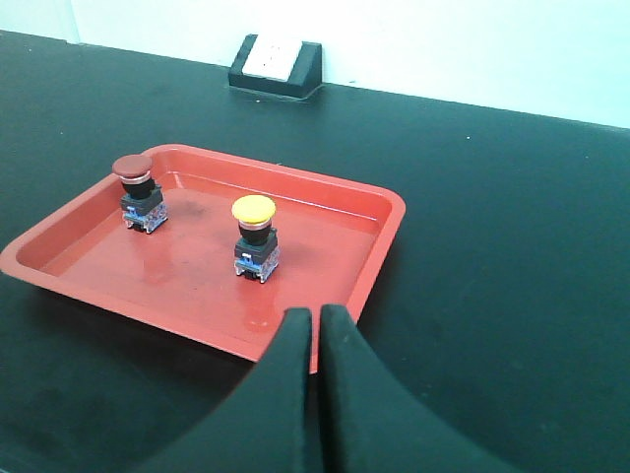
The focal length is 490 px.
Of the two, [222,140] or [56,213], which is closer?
[56,213]

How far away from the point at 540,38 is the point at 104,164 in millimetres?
644

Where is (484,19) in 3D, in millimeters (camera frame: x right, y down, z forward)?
(253, -307, 737)

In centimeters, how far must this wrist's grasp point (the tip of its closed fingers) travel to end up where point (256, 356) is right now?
25.1

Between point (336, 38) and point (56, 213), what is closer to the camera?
point (56, 213)

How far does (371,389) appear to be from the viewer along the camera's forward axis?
8.0cm

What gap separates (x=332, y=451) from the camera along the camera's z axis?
92 millimetres

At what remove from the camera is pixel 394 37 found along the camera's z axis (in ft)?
2.642

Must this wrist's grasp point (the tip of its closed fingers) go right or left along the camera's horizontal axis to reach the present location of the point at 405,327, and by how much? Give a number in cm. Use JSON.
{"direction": "right", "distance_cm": 7.7}

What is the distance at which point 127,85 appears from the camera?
2.857ft

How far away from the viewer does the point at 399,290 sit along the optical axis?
17.99 inches

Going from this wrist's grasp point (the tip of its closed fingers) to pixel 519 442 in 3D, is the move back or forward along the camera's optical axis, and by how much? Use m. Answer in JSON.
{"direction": "forward", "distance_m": 0.221}

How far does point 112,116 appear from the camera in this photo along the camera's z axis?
761 mm

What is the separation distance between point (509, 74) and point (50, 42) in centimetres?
93.4

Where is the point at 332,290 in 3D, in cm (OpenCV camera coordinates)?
(1.5, 6.3, 45.4)

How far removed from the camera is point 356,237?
1.702 feet

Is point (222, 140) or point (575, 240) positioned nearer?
point (575, 240)

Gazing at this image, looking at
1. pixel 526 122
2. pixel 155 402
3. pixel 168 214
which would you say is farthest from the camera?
pixel 526 122

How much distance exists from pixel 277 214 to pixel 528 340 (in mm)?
283

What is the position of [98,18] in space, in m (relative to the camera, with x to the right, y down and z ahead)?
(-0.450, -0.426, 1.016)

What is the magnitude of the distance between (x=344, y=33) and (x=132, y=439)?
706mm

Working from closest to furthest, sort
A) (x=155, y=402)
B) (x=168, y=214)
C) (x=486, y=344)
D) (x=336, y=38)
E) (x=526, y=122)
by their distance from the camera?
(x=155, y=402) → (x=486, y=344) → (x=168, y=214) → (x=526, y=122) → (x=336, y=38)

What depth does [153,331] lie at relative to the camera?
0.414 meters

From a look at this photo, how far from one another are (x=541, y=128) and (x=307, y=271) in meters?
0.482

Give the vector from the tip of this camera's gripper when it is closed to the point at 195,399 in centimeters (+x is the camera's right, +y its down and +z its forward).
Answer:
(-9.0, 10.1, 24.4)

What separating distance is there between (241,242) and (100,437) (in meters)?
0.186

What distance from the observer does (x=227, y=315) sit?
426 millimetres
